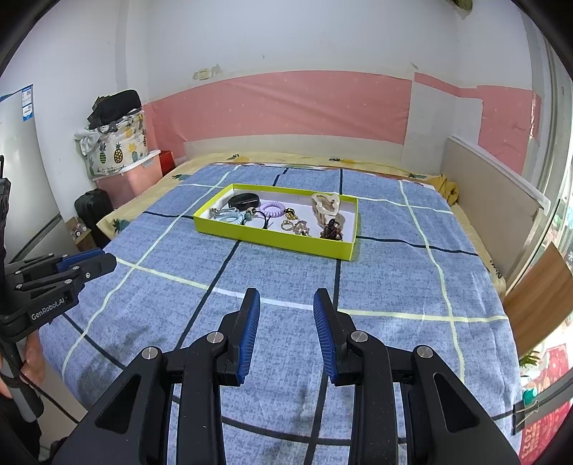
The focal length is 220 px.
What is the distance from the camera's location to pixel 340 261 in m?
0.320

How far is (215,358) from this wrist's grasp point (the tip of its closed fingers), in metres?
0.067

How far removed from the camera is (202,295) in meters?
0.271

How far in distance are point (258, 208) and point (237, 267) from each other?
0.557ft

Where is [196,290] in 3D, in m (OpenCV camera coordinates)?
(-0.120, 0.068, 0.278)

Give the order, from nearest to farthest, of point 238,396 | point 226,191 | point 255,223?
1. point 238,396
2. point 255,223
3. point 226,191

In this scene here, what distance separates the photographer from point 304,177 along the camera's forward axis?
0.545 metres

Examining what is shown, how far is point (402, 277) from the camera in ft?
0.945

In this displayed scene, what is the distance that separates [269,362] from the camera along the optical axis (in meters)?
0.201

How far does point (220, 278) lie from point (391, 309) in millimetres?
232

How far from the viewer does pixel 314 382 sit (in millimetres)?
182

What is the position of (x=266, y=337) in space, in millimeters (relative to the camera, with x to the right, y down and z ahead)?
(-20, 107, 226)

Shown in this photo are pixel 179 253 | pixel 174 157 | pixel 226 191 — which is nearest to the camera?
pixel 179 253

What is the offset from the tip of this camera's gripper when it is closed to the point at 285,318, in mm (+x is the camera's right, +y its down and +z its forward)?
(-1, 54, 116)

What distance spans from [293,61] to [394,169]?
992 millimetres

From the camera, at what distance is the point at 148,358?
0.060 meters

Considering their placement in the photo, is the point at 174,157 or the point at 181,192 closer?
the point at 181,192

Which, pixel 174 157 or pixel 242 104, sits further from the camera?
pixel 174 157

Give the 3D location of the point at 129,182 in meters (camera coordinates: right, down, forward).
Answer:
(-1.042, -0.391, 1.173)

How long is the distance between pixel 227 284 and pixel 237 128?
1.517 metres

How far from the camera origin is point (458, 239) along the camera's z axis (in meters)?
0.352

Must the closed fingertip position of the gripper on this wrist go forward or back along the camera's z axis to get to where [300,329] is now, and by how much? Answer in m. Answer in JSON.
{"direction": "forward", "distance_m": 0.104}

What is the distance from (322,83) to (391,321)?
1.435m

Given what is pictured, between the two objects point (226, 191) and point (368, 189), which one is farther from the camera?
point (368, 189)

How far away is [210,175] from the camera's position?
0.617m

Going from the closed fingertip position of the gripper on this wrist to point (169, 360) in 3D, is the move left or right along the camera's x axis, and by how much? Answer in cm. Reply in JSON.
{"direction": "left", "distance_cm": 4.6}

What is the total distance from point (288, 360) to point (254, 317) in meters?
0.135
